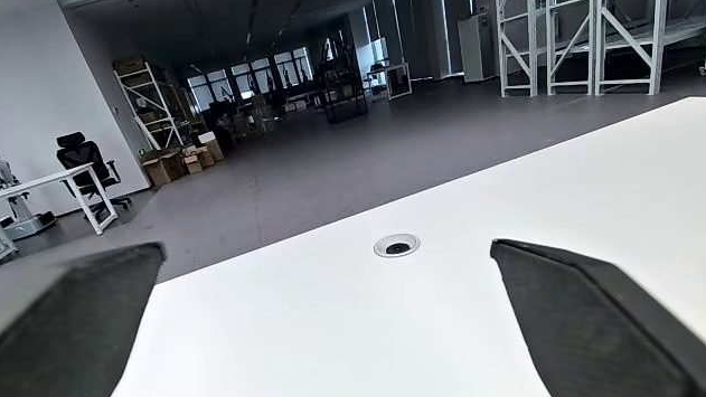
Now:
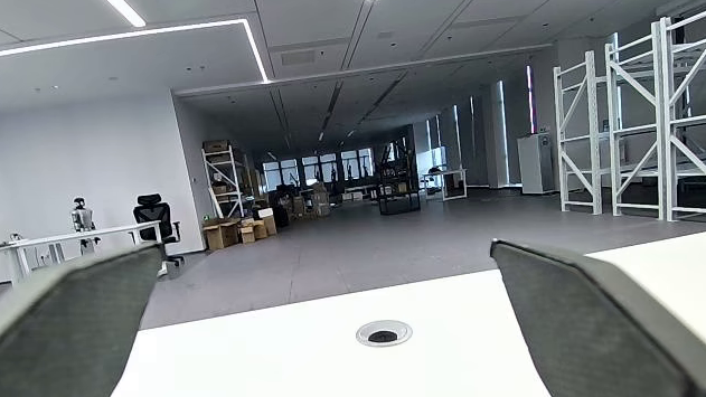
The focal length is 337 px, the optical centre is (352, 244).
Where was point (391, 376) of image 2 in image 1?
[416, 277]
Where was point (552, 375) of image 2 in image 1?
on the gripper
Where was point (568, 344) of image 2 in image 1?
on the gripper
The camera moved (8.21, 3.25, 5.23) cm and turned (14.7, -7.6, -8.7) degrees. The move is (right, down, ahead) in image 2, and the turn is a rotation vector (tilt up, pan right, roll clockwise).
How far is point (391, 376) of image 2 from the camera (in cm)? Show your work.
Same point in image 1: (416, 277)
Lens distortion: small
Without the rotation = (416, 277) rotated by (-14.7, 7.6, 8.7) degrees = (456, 386)
Parallax in x = 456 − 391 = 65 px
Pixels from centre = 456 − 352 = 104 px
Depth = (focal length × move right − pixels from centre × move ahead) / parallax = (337 × 8.21 − 104 × 5.23) / 65 = (2766.77 − 543.92) / 65 = 2222.85 / 65 = 34.2 cm
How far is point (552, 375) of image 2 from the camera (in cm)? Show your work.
Same point in image 1: it moves with the camera, so can't triangulate
Depth ≈ 7.5 cm
